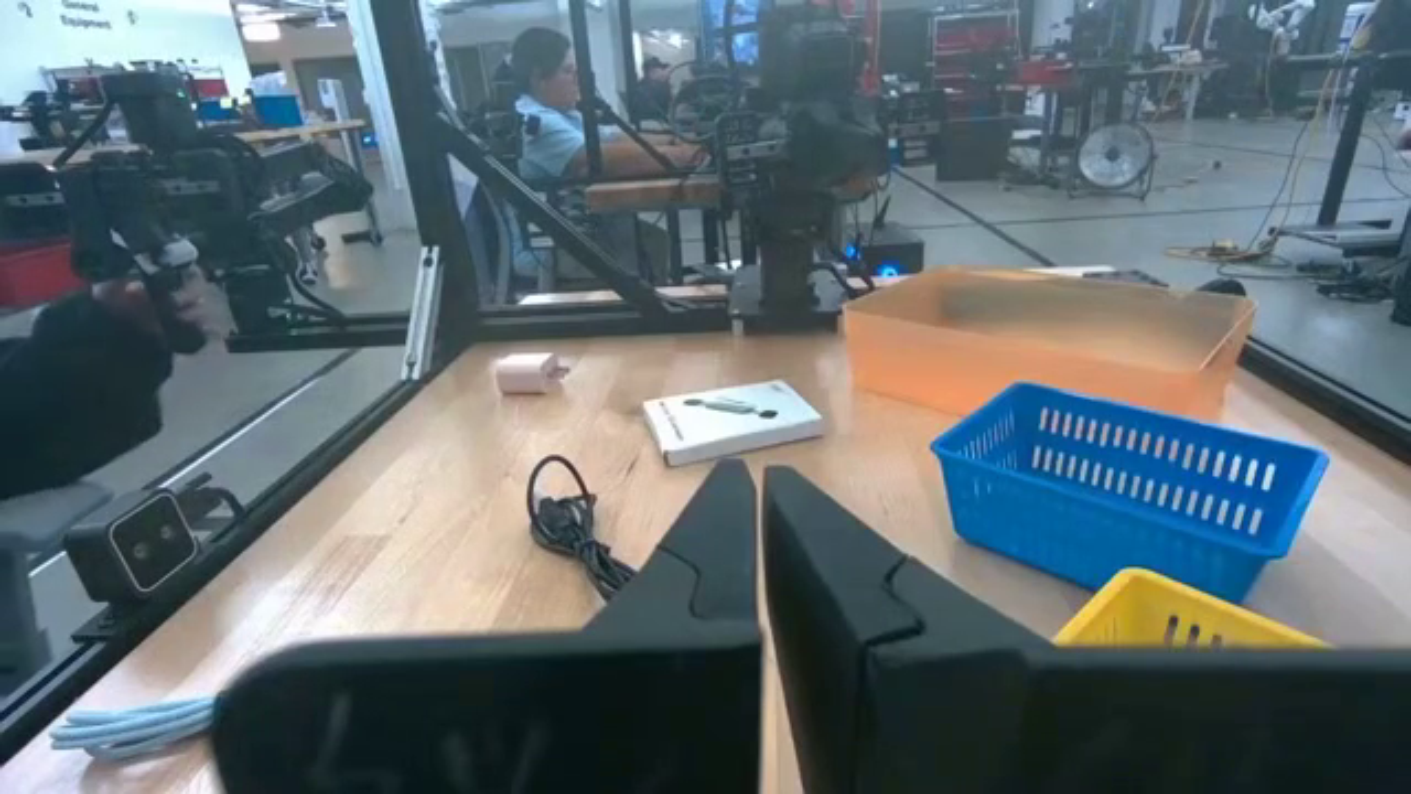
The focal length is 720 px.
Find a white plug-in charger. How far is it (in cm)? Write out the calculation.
Position in the image: (525, 371)
Opposite edges: (494, 373), (565, 373)
Span in pixels = 565 − 494 = 71 px
True span ≈ 6.1 cm
Depth = focal length × true span / span in pixels = 720 × 6.1 / 71 = 61.9 cm
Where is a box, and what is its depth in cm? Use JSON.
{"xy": [957, 349], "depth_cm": 51.7}
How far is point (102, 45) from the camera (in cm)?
331.9
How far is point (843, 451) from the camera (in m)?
0.500
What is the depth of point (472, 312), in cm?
77.5
